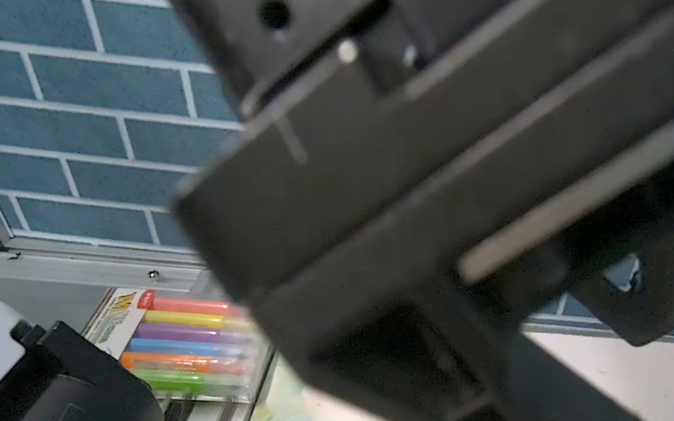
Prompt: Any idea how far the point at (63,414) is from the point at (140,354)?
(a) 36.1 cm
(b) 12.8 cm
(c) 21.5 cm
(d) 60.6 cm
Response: c

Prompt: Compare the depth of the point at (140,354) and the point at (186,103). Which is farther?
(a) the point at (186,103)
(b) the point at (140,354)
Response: a

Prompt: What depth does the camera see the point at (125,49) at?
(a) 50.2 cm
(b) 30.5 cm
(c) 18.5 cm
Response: a

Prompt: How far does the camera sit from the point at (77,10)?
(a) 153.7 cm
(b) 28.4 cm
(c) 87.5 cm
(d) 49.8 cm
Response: d

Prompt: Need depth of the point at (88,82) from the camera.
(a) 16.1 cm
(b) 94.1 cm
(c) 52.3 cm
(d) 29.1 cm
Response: c

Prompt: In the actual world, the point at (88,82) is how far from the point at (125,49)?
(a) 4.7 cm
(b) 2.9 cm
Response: a

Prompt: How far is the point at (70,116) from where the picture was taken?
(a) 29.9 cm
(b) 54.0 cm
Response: b

